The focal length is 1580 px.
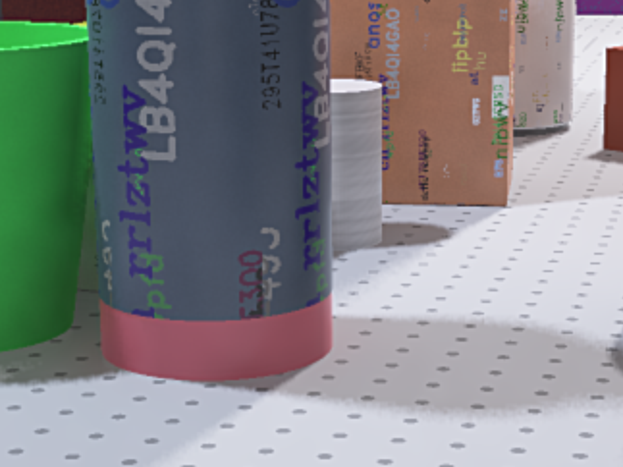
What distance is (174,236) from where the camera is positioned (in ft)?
1.225

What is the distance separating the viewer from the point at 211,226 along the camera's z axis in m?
0.372

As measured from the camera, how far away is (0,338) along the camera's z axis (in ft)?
1.326

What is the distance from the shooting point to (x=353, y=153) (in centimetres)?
50.4

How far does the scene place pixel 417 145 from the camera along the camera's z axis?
573 millimetres

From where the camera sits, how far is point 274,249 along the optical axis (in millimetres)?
378

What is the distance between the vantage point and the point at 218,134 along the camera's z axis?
0.367 metres
